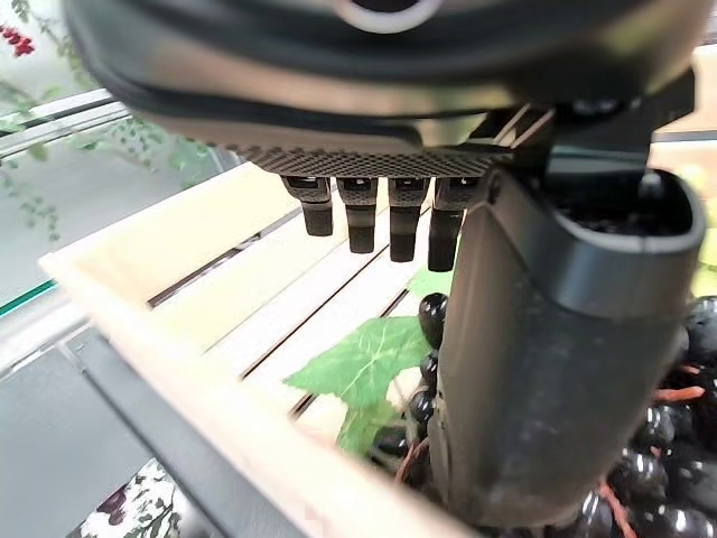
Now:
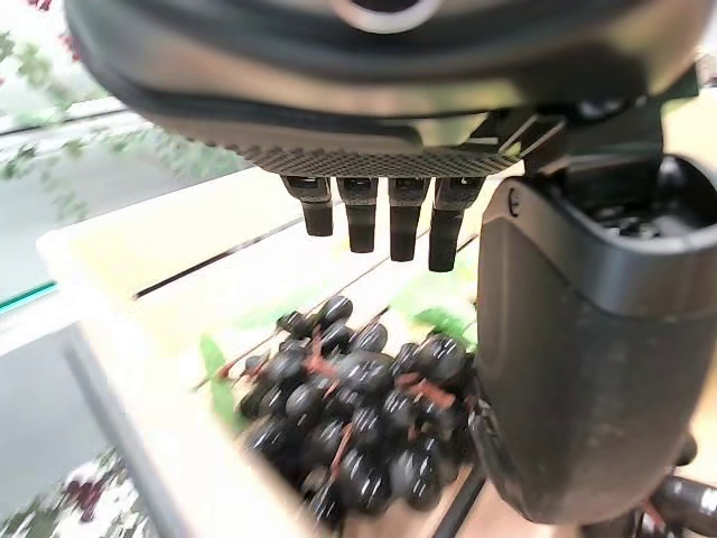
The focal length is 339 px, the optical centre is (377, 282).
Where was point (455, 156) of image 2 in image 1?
on the gripper
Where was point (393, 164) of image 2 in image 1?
on the gripper
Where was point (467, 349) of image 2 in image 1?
hidden
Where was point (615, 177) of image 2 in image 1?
on the gripper
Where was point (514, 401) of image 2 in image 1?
on the gripper
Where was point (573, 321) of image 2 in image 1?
on the gripper
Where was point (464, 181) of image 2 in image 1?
on the gripper
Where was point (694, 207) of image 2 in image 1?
on the gripper
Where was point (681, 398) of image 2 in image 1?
on the gripper
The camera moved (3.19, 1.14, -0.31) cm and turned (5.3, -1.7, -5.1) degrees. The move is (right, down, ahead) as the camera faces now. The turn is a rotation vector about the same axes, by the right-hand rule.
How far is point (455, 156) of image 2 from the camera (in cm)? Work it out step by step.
Match in image 1: it moves with the camera, so can't triangulate
Estimated depth ~ 6.8 cm
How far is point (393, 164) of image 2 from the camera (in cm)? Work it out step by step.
Match in image 1: it moves with the camera, so can't triangulate
Estimated depth ~ 7.8 cm
